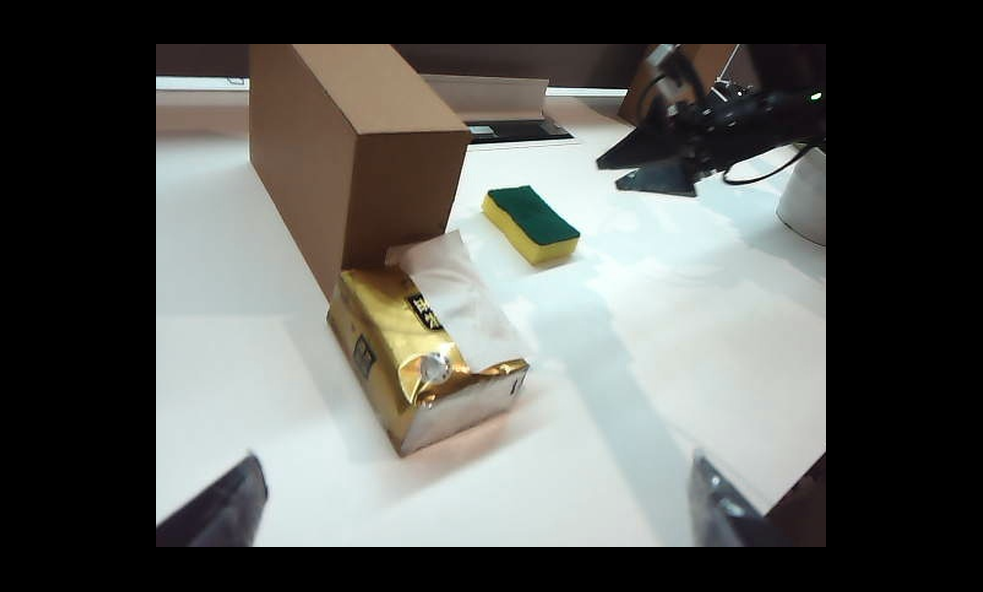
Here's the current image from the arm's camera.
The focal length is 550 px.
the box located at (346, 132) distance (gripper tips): 32.8 centimetres.
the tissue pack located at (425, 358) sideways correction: Left: 6.4 centimetres.
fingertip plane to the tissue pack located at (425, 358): 23.6 centimetres.
